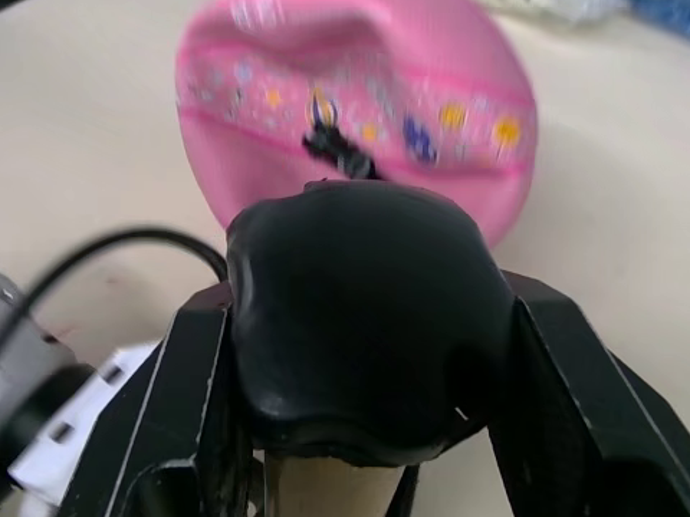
how far away is the surface at (292, 263) from the camera in this shot

73mm.

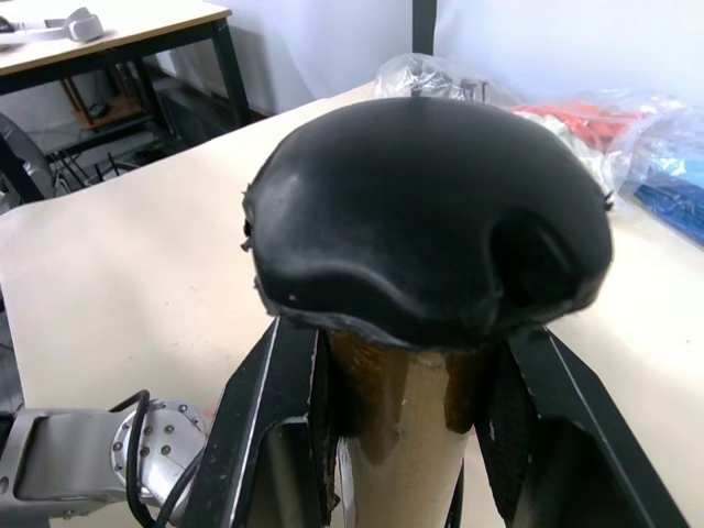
how far away is the surface at (662, 207) from the camera in this shot

496mm.

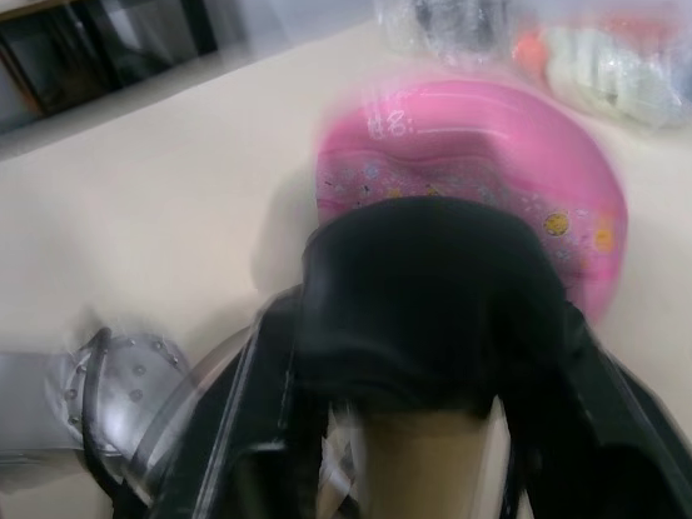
how far away is the surface at (617, 110) from the camera in this shot

483mm.

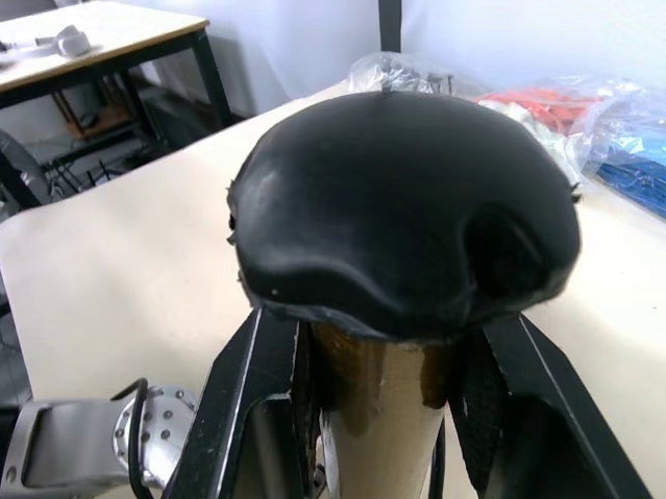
how far away is the surface at (401, 20) from the camera in this shot

956mm.

